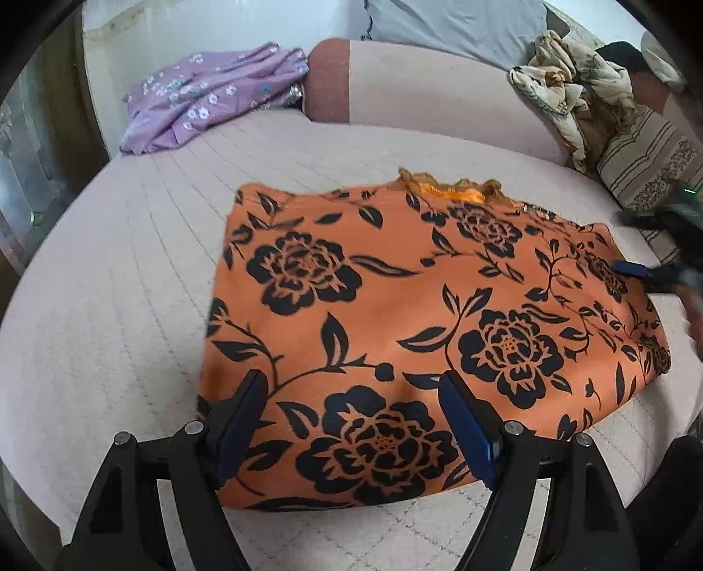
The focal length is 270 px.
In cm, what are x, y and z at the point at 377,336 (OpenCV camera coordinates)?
(1.5, 1.9, 14.6)

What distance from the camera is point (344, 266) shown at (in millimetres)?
174

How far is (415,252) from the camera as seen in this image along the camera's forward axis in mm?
187

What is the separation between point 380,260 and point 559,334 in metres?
0.14

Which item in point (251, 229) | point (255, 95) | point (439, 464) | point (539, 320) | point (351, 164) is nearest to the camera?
point (439, 464)

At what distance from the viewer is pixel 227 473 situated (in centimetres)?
6.3

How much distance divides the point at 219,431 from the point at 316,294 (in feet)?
0.34

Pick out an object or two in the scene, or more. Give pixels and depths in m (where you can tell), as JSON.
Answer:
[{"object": "pale quilted bed", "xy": [110, 330]}, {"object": "crumpled cream patterned cloth", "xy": [567, 97]}, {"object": "purple flowered garment", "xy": [207, 101], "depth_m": 0.354}, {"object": "striped pillow", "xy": [650, 163]}, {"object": "pink bolster", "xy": [418, 92], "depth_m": 0.416}]

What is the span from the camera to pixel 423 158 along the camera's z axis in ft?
1.16

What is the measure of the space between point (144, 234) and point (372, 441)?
28.9 cm

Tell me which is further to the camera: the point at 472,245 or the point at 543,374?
the point at 472,245

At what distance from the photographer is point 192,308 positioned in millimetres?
172

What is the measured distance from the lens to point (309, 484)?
10.0 centimetres

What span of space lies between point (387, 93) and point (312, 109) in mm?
160

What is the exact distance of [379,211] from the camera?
0.689 feet

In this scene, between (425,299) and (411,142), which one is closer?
(425,299)

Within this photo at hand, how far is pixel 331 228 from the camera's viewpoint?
0.643ft

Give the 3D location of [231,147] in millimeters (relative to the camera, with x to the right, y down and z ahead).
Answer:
(-189, -245, 350)
